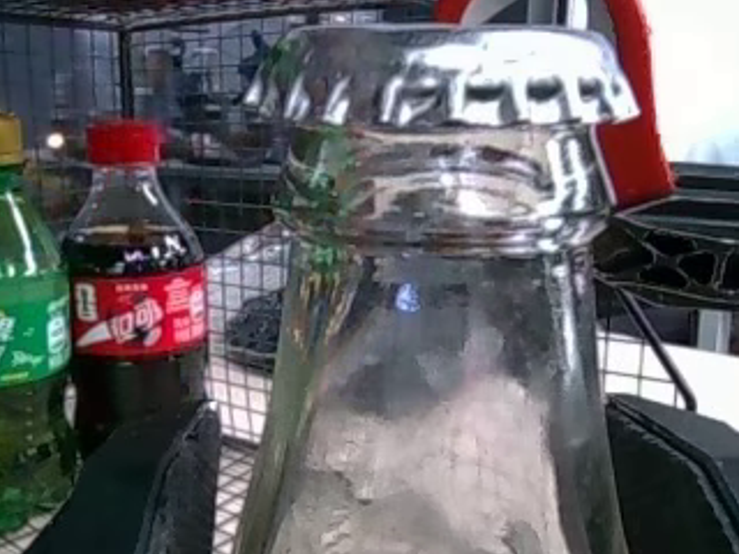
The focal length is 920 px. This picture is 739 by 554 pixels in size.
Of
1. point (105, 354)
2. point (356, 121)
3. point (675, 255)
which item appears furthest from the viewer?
point (105, 354)

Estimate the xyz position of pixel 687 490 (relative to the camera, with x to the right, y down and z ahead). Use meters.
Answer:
(0.028, 0.019, 0.080)

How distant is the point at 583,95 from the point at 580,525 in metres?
0.039

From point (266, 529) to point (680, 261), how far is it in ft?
0.384

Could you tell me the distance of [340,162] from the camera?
0.274ft

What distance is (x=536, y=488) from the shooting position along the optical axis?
8.2cm

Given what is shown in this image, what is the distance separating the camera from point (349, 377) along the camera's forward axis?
0.282ft

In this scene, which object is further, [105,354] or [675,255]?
[105,354]

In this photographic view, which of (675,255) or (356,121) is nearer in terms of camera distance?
(356,121)

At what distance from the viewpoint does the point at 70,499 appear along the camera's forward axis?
0.078 metres

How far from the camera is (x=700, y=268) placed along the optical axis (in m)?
0.179

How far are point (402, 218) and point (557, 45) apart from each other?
0.020 metres

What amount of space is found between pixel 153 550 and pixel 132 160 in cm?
32.2

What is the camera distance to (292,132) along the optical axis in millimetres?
86

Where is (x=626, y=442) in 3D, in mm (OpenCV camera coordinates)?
(26, 17, 93)

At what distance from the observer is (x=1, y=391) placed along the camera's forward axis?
0.343 metres

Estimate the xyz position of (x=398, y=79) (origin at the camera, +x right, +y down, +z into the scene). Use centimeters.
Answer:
(0.2, -1.7, 8.1)

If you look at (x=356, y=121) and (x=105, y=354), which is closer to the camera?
(x=356, y=121)

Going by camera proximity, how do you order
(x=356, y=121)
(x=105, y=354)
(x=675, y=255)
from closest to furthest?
(x=356, y=121), (x=675, y=255), (x=105, y=354)

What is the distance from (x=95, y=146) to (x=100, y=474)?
0.312 m

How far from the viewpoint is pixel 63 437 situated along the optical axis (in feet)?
1.237

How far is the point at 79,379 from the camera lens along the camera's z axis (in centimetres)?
38.0
